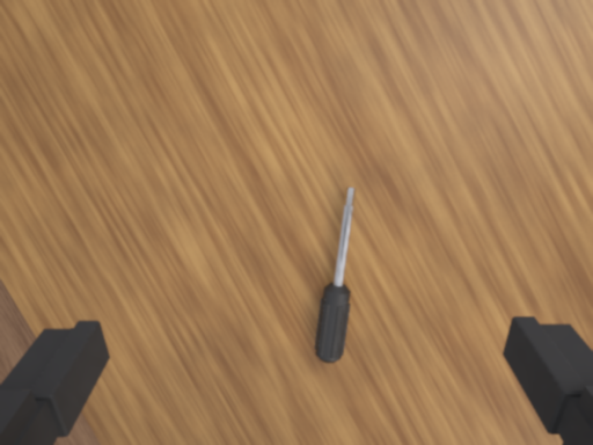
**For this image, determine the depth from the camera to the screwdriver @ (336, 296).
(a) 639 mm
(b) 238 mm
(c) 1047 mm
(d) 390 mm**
(b) 238 mm

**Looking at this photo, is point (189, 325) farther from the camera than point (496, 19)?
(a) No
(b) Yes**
(b) Yes

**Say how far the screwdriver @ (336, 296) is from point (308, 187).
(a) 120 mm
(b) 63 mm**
(b) 63 mm

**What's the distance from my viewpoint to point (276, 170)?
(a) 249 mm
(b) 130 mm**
(a) 249 mm

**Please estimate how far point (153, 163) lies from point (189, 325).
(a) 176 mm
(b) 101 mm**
(b) 101 mm

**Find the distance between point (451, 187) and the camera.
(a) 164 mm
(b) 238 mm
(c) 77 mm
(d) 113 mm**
(b) 238 mm

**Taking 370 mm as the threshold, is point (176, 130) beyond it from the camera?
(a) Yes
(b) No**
(b) No

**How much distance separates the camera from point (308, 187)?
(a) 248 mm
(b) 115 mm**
(a) 248 mm

